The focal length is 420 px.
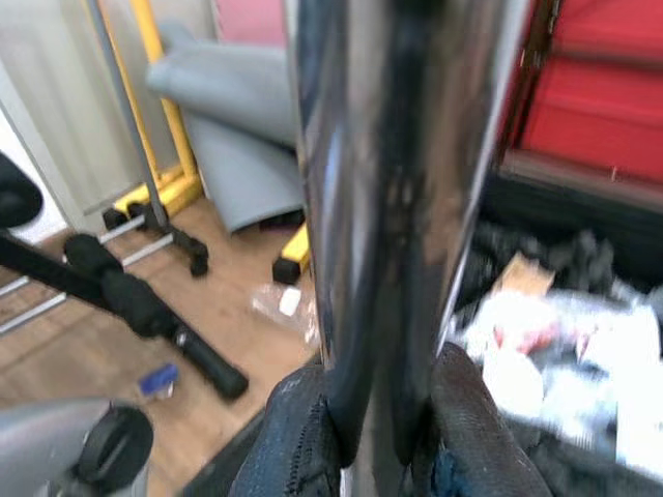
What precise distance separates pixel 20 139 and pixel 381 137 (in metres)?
1.129

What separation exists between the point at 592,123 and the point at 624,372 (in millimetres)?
516

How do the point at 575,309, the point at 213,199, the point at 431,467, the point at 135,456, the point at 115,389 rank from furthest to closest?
the point at 213,199 → the point at 115,389 → the point at 575,309 → the point at 135,456 → the point at 431,467

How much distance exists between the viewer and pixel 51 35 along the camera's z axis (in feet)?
3.142

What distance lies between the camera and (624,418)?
0.520 meters

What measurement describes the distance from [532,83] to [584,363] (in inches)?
22.06

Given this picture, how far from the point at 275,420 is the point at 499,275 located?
0.695 m

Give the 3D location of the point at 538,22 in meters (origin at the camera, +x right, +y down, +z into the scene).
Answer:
(0.366, -0.395, 0.749)

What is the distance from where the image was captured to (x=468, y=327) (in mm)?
629

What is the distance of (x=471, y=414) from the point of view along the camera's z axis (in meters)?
0.066

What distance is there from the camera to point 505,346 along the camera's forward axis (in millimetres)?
601

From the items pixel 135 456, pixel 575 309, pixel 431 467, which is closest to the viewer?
pixel 431 467

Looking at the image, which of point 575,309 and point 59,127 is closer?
point 575,309

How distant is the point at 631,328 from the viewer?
0.565 metres

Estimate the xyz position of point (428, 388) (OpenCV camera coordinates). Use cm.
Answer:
(1.5, 2.4, 6.9)

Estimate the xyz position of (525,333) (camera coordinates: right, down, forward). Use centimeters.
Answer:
(27.7, 13.0, 60.5)

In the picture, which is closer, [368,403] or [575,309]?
[368,403]

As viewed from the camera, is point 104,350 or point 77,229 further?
point 77,229

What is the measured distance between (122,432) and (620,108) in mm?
947

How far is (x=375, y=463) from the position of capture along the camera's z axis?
0.249 ft

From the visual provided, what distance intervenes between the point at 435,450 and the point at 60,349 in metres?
1.007

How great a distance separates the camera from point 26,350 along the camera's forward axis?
86.5cm

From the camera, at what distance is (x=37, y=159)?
0.957 metres
